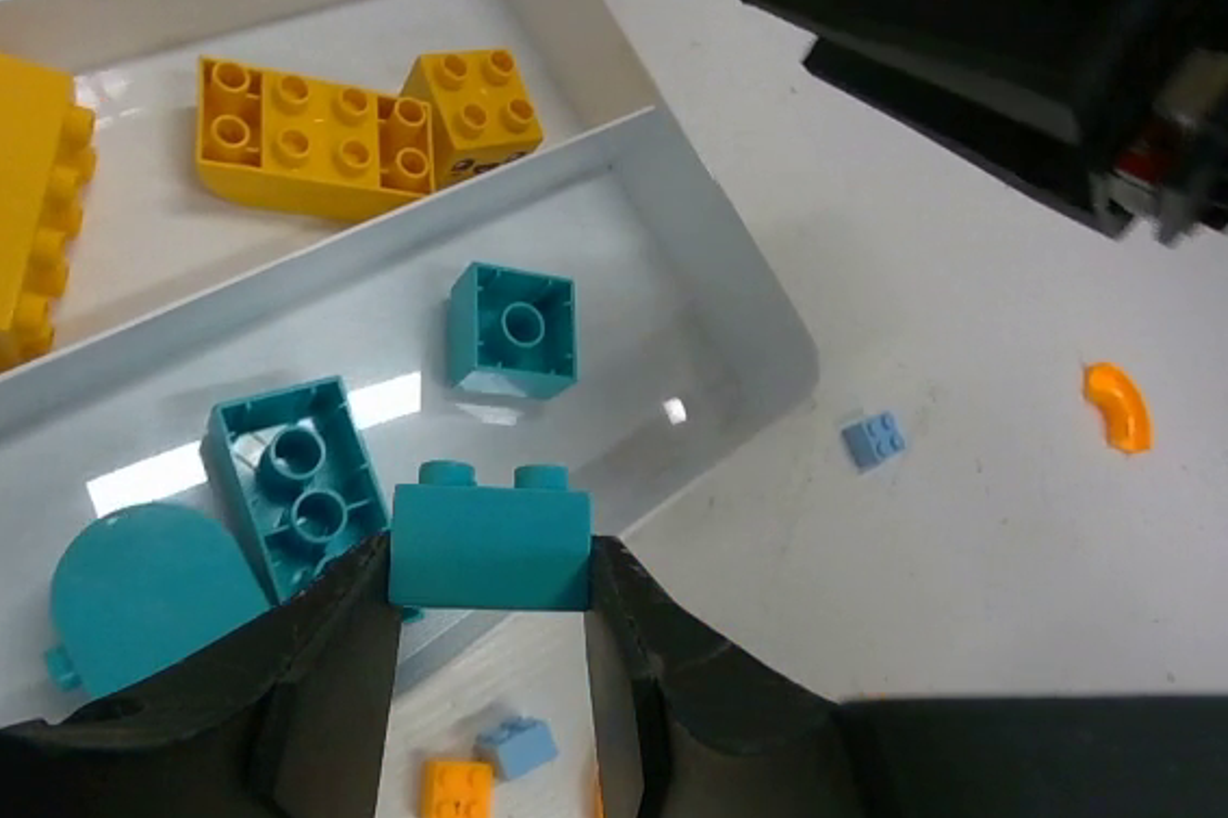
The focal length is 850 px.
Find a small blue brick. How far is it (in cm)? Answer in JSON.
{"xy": [517, 747], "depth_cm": 22.0}
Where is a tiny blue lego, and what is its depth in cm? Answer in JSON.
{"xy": [513, 320], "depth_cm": 24.2}
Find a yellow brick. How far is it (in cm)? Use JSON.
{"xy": [5, 209], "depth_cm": 17.7}
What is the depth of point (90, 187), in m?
0.22
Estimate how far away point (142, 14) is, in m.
0.22
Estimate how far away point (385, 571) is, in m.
0.13
